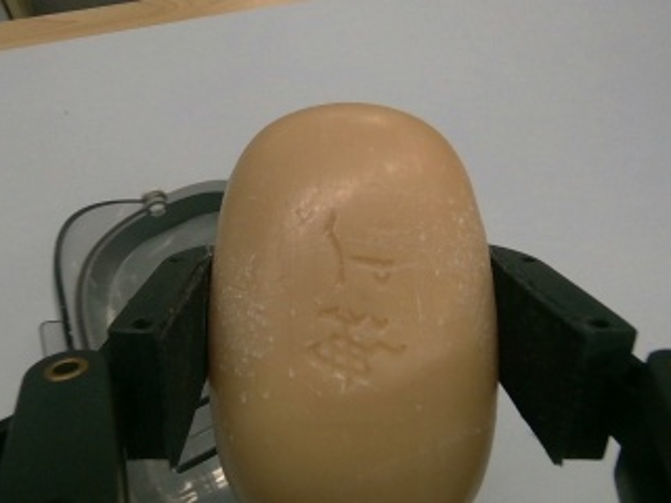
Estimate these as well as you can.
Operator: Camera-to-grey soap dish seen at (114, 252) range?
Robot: 6.7 inches.
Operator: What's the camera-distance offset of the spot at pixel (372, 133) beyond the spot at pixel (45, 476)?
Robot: 1.7 inches.
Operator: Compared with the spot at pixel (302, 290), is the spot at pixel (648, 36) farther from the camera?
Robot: Yes.
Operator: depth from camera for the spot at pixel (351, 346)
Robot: 2.9 inches.
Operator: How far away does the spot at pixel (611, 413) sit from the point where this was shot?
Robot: 2.8 inches.
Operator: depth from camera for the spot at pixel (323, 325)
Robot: 3.0 inches.
